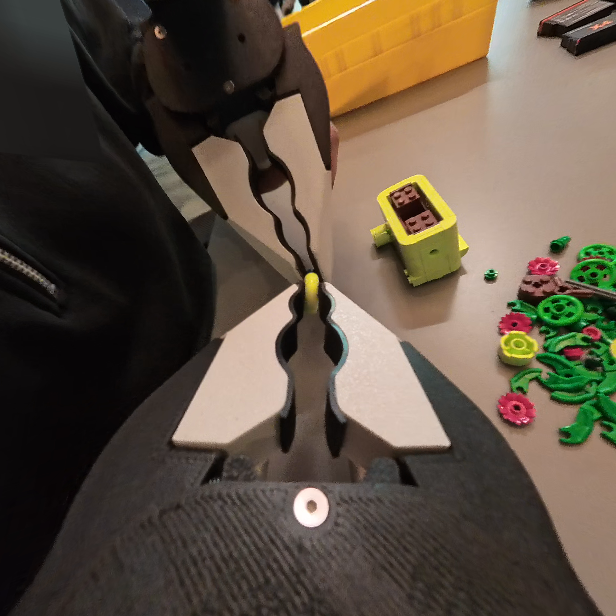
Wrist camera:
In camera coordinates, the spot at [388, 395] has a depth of 75 mm.
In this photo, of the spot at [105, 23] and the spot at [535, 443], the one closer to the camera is the spot at [535, 443].
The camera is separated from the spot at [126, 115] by 274 mm.
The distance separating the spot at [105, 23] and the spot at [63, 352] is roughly 278 mm.
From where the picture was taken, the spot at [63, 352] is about 140 mm away.
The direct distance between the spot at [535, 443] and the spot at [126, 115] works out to 396 mm.
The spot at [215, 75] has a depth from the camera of 145 mm.
